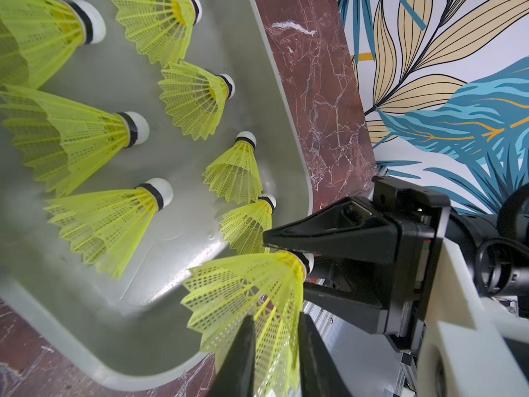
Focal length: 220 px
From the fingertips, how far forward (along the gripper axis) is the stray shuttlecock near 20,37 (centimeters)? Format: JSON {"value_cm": 8.7}
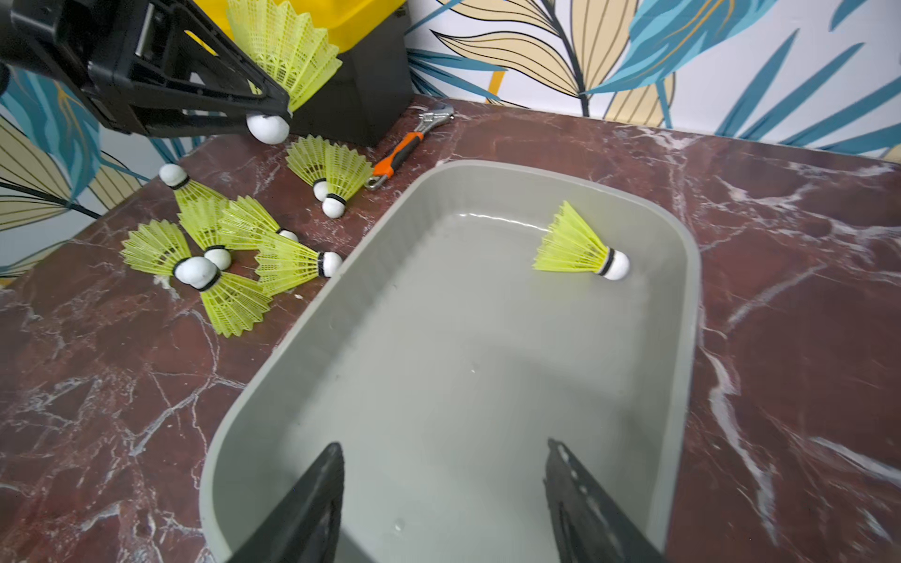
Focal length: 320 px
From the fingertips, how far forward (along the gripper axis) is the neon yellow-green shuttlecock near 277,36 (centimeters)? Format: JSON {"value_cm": 19.0}
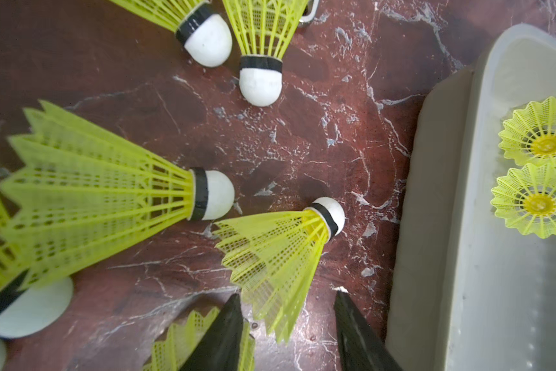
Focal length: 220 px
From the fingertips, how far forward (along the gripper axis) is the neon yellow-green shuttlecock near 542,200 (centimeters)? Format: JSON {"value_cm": 12.8}
